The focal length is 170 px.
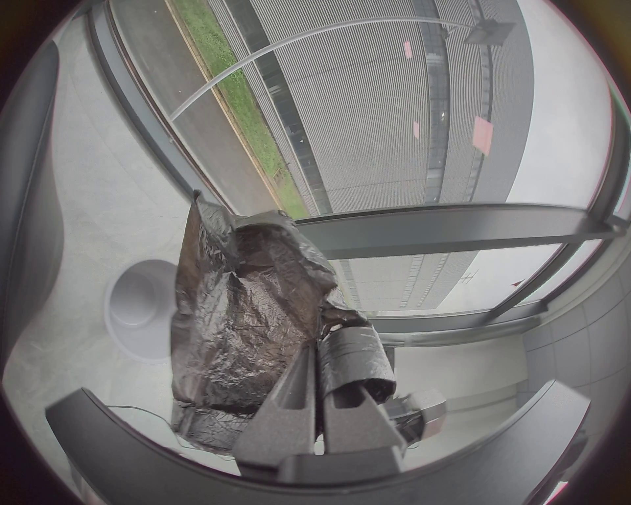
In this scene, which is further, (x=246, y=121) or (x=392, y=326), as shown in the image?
(x=392, y=326)

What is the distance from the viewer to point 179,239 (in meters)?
0.51

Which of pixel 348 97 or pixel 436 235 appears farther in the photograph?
pixel 436 235

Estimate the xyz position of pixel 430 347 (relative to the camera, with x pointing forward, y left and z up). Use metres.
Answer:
(1.672, -1.400, -1.151)

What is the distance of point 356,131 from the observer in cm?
41.1

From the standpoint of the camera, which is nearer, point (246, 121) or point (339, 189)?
point (246, 121)

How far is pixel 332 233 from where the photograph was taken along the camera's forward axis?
61.7 centimetres

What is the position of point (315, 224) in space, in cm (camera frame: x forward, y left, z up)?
(67.5, 0.1, 11.4)

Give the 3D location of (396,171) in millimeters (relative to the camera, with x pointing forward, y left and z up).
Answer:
(484, -260, 262)

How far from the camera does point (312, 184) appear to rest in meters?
0.58

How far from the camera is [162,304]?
43.1 cm

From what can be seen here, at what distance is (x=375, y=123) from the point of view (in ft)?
1.24

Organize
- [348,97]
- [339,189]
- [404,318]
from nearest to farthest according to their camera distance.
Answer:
[348,97]
[339,189]
[404,318]

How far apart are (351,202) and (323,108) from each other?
1.094ft

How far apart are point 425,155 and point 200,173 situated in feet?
2.58

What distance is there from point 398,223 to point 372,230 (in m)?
0.10

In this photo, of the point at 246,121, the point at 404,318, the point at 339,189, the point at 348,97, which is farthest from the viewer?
the point at 404,318

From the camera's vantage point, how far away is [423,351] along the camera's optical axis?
1.66 metres

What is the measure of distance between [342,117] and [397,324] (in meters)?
1.88

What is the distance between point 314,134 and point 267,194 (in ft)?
0.98

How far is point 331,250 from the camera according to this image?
0.58 metres

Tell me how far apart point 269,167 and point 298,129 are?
0.558 ft

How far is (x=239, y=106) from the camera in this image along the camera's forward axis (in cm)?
38.7
